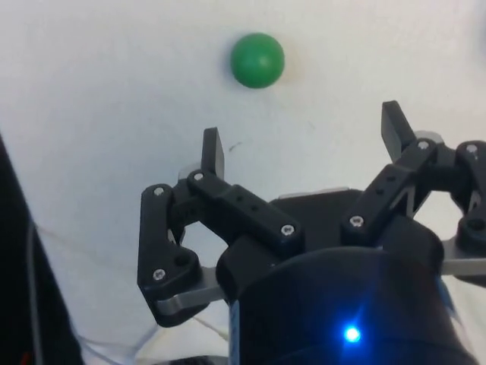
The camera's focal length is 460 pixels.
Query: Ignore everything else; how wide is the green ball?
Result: Just about 4.2 cm.
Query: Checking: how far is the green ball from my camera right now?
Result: It's about 35.6 cm away.
